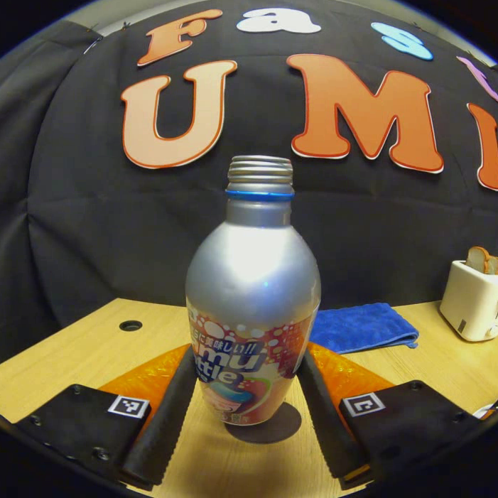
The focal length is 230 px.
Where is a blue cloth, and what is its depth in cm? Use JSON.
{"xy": [350, 329], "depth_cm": 37.4}
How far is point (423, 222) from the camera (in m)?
0.41
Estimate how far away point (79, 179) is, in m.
0.45
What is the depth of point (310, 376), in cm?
9.8
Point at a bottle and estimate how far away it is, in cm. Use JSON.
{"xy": [253, 280], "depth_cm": 8.1}
